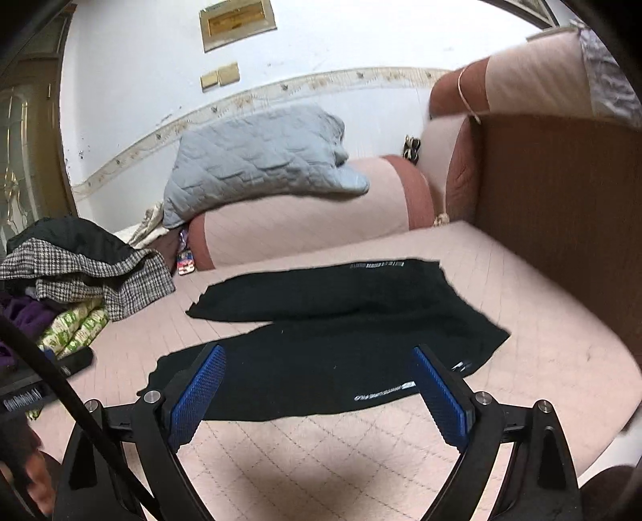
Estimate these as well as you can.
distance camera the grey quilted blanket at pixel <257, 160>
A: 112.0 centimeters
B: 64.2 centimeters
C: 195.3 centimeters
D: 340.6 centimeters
B: 64.2 centimeters
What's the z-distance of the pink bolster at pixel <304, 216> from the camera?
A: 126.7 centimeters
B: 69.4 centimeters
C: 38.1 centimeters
B: 69.4 centimeters
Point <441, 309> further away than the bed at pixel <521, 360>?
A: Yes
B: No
A: Yes
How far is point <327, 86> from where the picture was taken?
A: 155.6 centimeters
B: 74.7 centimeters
B: 74.7 centimeters
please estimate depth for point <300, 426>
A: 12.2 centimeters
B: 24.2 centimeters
B: 24.2 centimeters
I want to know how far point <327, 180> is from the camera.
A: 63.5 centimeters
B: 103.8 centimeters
A: 63.5 centimeters
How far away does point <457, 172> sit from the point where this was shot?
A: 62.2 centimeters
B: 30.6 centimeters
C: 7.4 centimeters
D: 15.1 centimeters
A: 62.2 centimeters
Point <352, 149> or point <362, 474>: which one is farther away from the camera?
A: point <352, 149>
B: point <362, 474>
A: point <352, 149>
